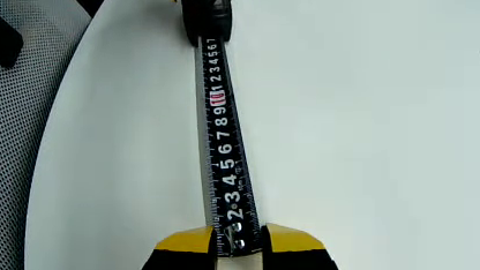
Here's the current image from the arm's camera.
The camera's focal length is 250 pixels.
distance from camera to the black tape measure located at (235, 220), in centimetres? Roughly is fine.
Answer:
About 12cm.
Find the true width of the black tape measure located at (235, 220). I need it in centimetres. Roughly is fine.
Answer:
About 2cm, judging by the image.
